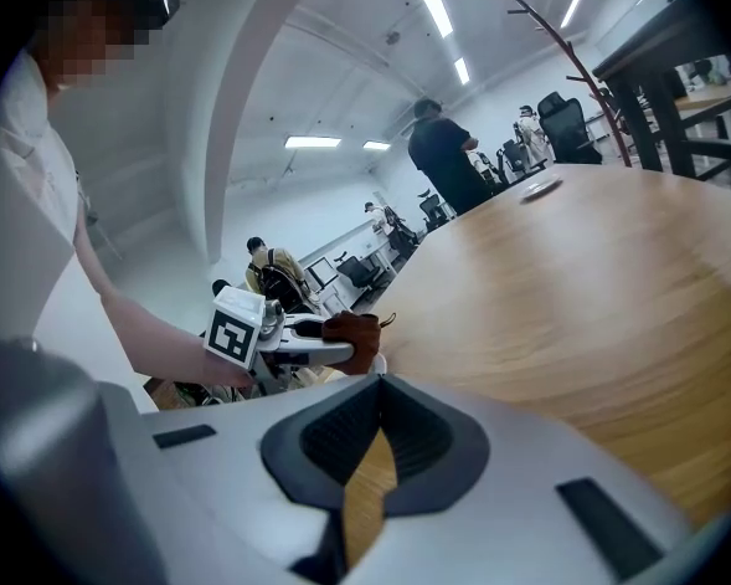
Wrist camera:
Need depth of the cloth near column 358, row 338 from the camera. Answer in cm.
~24.9 cm

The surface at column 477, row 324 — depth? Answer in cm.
~22.0 cm

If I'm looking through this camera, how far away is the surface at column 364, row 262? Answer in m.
~4.055 m

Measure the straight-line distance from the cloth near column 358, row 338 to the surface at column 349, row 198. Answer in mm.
~5021 mm

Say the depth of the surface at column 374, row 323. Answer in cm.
~26.1 cm

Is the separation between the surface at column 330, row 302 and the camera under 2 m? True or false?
False

